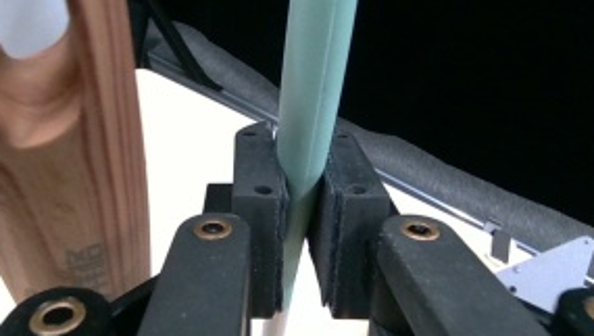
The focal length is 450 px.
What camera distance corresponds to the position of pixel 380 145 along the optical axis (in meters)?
1.487

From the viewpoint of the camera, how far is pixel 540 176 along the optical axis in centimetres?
135.2

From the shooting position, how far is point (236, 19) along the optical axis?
56.23 inches

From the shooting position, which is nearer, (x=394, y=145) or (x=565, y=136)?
(x=565, y=136)

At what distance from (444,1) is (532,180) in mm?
625

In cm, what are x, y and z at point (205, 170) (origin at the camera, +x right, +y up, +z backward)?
(-11.3, -0.2, -54.7)

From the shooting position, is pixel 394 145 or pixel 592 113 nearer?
pixel 592 113

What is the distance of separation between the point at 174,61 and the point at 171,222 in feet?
3.998

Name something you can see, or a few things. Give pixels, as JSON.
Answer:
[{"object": "spatula", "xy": [322, 46]}]

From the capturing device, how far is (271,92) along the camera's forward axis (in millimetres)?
1548

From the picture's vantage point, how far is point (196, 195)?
0.520 meters

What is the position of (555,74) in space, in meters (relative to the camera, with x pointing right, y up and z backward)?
(0.607, 0.222, -1.110)

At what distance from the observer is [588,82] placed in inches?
43.24

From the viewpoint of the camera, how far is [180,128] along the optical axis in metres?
0.583

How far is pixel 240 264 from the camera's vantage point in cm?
6.6

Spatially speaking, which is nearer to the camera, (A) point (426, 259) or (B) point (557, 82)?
(A) point (426, 259)

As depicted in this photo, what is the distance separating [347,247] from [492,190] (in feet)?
4.927

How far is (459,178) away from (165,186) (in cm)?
115.2
